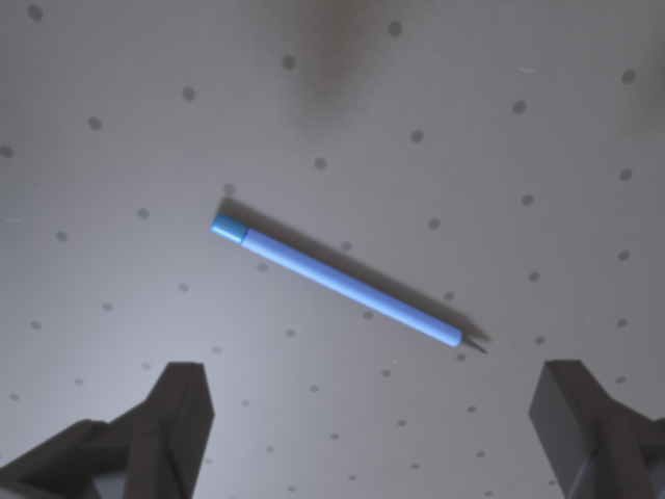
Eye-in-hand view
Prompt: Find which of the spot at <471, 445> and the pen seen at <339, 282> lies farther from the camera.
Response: The spot at <471, 445>

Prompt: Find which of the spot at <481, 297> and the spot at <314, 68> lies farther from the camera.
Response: The spot at <481, 297>

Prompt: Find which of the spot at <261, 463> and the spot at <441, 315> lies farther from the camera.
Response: The spot at <261, 463>

